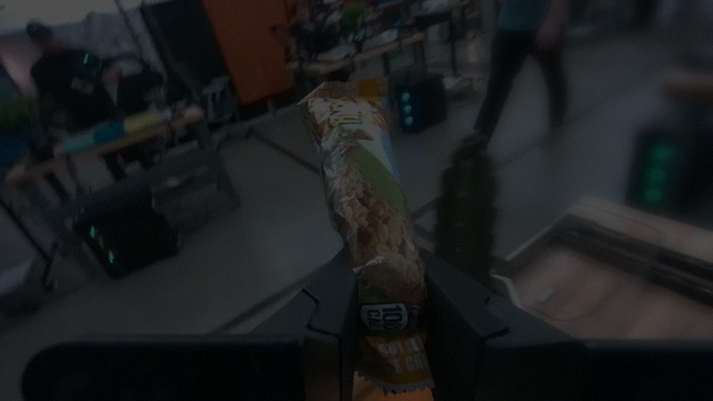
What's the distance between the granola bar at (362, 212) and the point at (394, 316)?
0.03 metres

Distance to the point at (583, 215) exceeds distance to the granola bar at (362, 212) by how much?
0.67 metres

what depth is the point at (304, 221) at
2.61 metres

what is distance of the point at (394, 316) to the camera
0.09 metres

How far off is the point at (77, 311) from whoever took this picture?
2.16 metres

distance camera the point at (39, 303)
2.30 metres

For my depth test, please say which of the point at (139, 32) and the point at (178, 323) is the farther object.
the point at (139, 32)

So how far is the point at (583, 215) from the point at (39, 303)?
3.03 metres

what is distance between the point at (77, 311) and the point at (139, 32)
2.69 metres

